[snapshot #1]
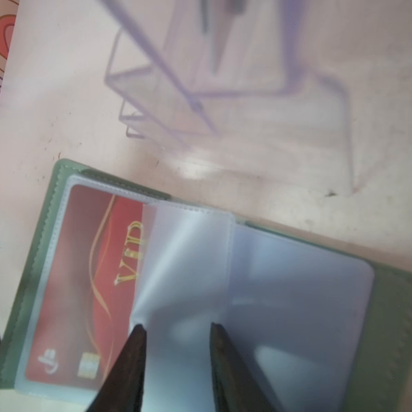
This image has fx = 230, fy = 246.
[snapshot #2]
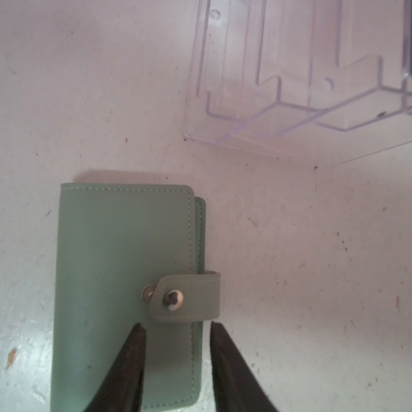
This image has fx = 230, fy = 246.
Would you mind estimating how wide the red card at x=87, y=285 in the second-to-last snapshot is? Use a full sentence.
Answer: Edge to edge, the red card at x=87, y=285 in the second-to-last snapshot spans 4.0 cm.
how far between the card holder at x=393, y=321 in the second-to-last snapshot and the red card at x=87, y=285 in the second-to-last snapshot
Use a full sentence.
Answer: The red card at x=87, y=285 in the second-to-last snapshot lies at a distance from the card holder at x=393, y=321 in the second-to-last snapshot of about 11.4 cm.
